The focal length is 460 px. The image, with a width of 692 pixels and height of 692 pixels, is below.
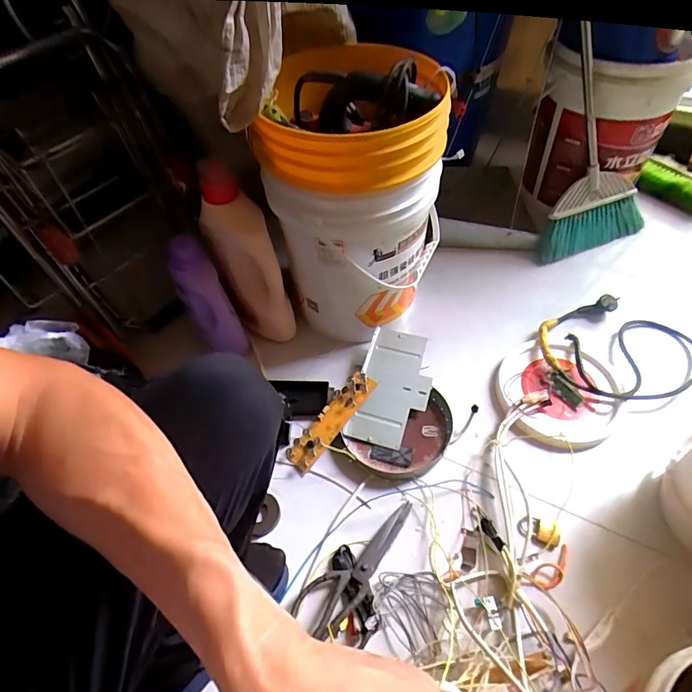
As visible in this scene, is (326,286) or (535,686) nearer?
(535,686)

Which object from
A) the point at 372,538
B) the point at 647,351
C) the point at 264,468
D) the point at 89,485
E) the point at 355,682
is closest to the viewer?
the point at 355,682

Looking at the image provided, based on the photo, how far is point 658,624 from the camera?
2.056ft

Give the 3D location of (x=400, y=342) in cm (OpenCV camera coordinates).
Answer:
(11.0, -0.7, 92.3)

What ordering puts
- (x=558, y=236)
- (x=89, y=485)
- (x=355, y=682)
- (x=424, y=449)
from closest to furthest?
(x=355, y=682), (x=89, y=485), (x=424, y=449), (x=558, y=236)

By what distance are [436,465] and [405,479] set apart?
6.3 cm

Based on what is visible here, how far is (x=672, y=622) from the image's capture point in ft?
2.062

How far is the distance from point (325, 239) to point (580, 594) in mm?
654

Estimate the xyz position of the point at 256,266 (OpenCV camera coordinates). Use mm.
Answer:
(-165, -148, 855)

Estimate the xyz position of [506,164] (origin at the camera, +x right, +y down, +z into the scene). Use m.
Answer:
(0.450, -0.506, 1.288)

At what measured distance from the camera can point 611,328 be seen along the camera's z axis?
965 millimetres

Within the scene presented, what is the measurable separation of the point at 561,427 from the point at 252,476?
0.634m

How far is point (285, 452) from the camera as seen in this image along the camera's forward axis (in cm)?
82.7

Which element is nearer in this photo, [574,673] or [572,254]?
[574,673]

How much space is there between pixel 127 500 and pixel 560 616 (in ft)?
2.128

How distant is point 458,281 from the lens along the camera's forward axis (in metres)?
1.091

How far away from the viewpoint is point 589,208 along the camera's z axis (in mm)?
1072

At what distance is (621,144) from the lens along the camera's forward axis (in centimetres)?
102.4

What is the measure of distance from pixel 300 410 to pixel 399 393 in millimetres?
197

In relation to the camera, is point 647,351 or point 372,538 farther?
point 647,351

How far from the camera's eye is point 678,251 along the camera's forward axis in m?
1.251

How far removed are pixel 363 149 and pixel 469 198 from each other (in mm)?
831

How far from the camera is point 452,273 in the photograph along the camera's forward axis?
3.594 feet
